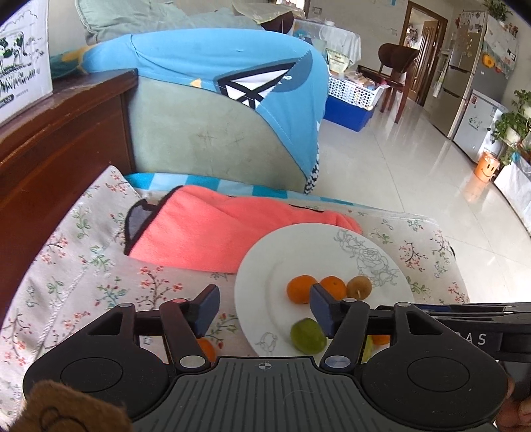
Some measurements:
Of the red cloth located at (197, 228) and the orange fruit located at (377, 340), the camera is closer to the orange fruit.
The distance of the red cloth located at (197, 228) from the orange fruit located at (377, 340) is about 22 centimetres.
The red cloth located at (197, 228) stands 4 centimetres high.
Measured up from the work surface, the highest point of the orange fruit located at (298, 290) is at 3 centimetres.
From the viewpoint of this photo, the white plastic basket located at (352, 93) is 142 centimetres away.
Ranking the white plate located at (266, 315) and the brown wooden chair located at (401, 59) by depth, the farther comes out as the brown wooden chair.
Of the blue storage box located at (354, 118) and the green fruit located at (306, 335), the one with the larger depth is the blue storage box.
